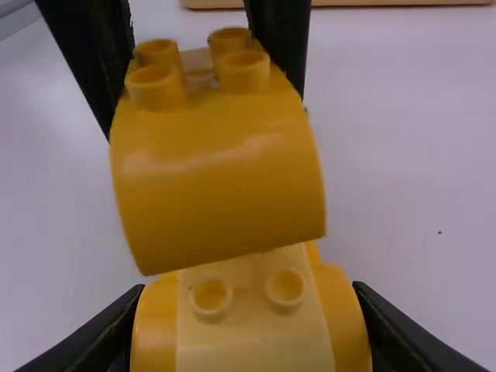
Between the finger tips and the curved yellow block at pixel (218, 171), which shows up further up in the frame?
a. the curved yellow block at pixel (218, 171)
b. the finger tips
a.
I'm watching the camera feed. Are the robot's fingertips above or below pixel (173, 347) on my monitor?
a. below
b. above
b.
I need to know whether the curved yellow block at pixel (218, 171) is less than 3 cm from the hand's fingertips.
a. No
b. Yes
a.
